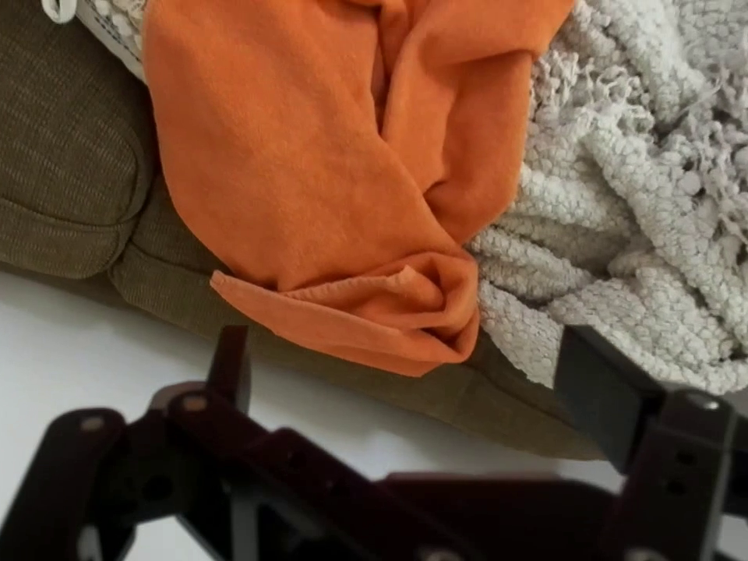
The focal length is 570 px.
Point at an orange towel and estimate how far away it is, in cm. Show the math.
Position in the image: (340, 104)
Opposite edges: (169, 187), (514, 187)
Apparent size = 514 − 169 = 345 px
Physical size ≈ 30.0 cm
Distance from the camera = focal length × physical size / apparent size = 570 × 30.0 / 345 = 49.6 cm
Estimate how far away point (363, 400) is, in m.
0.778
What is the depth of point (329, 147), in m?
0.464
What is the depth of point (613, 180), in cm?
49.5
